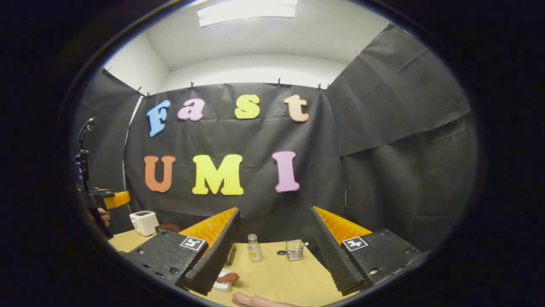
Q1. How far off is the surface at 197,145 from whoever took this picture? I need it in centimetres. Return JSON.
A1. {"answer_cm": 86.1}

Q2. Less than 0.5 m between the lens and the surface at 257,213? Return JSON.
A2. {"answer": false}

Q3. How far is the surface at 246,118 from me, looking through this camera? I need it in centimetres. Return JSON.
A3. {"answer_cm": 95.5}

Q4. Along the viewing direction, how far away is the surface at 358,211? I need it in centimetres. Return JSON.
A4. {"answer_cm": 69.3}

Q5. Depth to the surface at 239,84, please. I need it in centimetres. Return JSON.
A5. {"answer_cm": 103.5}

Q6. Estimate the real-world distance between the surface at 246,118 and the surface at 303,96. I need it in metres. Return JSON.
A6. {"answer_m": 0.563}

